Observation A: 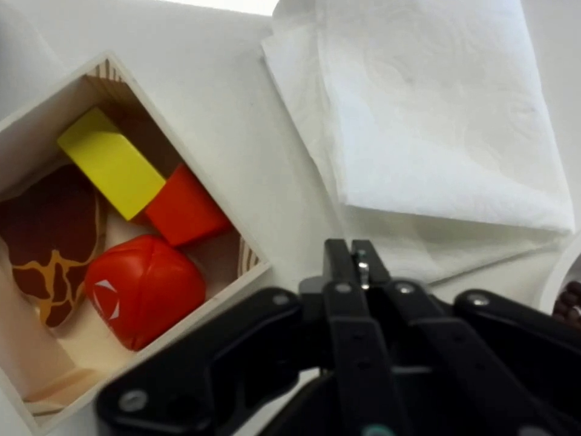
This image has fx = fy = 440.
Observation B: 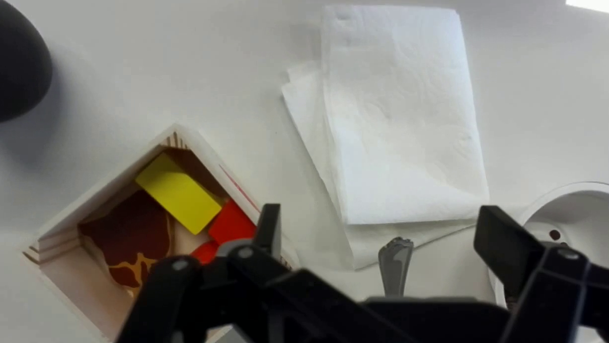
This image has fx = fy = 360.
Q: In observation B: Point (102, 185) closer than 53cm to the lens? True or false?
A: true
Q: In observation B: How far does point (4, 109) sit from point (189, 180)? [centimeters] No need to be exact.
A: The distance is about 12cm.
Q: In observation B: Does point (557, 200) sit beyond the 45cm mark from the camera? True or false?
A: false
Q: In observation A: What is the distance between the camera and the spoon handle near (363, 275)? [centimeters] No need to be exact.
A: The depth is 14cm.
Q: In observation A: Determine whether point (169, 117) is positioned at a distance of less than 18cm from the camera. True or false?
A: false
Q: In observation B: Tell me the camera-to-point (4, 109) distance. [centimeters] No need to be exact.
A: 24cm, roughly.
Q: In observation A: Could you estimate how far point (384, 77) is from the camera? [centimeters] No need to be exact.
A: About 27cm.
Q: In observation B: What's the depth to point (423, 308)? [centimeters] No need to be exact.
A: 9cm, roughly.
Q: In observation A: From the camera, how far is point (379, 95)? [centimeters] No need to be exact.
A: Estimated at 27cm.
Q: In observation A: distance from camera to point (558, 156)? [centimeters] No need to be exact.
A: Its depth is about 27cm.
